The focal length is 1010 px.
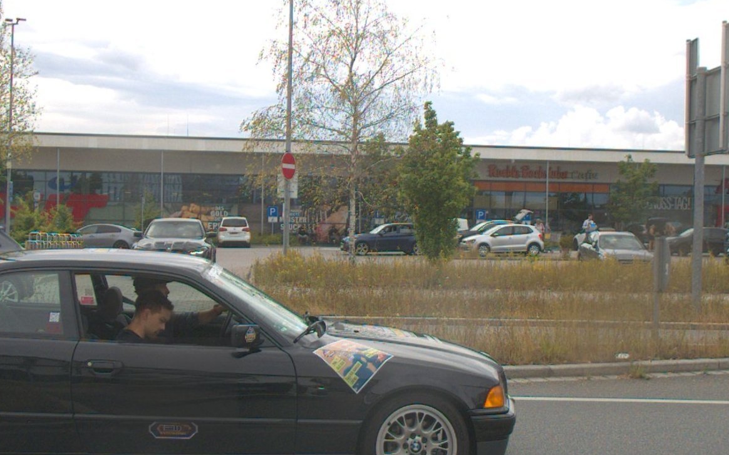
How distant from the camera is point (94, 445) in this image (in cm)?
540

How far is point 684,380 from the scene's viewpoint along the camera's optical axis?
10.3m

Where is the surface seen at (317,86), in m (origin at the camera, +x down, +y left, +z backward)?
(-3.33, 1.15, -24.95)

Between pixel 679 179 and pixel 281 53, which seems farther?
pixel 679 179

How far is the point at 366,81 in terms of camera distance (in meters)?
23.0

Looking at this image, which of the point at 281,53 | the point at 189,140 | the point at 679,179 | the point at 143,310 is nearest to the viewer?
the point at 143,310

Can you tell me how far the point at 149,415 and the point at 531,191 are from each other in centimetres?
6863

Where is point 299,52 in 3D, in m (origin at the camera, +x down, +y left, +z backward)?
(-4.17, 1.64, -25.23)

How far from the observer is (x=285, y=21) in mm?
25418

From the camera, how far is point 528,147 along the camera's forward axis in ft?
223

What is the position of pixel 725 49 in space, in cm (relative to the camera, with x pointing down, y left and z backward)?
(-280, -597, -1696)

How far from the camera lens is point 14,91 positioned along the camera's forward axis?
2431cm

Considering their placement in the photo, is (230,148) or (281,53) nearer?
(281,53)

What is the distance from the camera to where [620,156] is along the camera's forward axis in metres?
69.2

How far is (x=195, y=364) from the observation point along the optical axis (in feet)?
18.1

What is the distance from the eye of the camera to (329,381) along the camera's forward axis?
18.5 ft

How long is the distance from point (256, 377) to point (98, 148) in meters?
59.6

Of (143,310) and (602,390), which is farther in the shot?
(602,390)

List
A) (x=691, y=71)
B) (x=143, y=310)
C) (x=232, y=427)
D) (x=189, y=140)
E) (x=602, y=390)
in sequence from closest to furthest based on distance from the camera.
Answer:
(x=232, y=427), (x=143, y=310), (x=602, y=390), (x=691, y=71), (x=189, y=140)

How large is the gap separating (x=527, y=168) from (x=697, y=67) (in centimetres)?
5442

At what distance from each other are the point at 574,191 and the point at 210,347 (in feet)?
229

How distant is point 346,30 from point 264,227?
46804 millimetres

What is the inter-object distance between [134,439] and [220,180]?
64.1 meters
